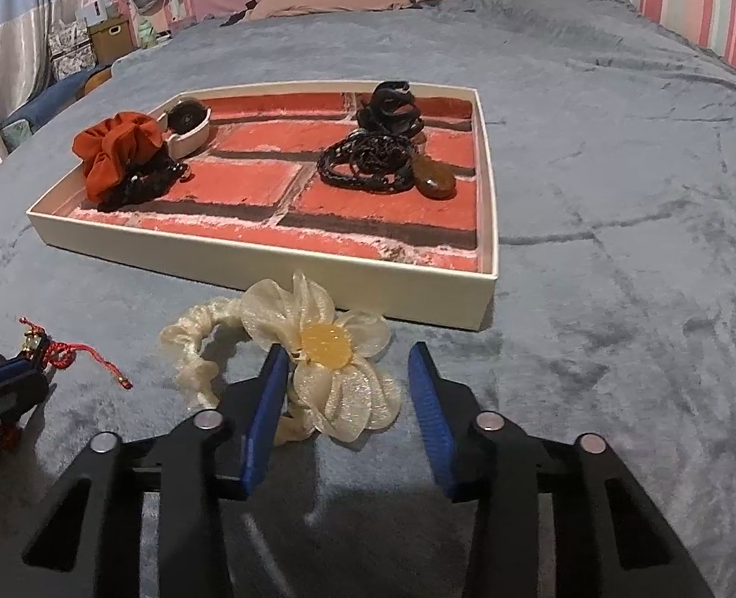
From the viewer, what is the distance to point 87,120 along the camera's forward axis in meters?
0.419

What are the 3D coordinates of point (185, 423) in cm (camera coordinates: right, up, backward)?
(-4.2, -3.0, -7.4)

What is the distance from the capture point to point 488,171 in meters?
0.182

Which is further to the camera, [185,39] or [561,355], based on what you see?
[185,39]

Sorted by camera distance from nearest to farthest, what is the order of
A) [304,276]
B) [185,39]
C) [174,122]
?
[304,276] < [174,122] < [185,39]

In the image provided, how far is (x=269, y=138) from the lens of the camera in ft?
0.941

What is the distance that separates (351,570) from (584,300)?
16.1 cm

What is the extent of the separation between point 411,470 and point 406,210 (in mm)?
148

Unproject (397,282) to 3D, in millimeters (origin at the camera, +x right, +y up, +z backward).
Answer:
(12, 6, -140)

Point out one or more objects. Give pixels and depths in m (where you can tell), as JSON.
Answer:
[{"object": "beige pillow", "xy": [339, 0], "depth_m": 1.072}, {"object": "cream flower hair tie", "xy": [327, 360]}]

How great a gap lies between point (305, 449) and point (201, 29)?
5.055ft

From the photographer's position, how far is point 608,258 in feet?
0.593

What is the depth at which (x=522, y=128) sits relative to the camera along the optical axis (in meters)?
0.297

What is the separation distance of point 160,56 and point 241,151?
0.860 m

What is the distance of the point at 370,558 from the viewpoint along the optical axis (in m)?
0.097

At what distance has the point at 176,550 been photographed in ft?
0.139

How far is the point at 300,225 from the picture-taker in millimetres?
204

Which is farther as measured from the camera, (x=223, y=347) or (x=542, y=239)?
(x=542, y=239)
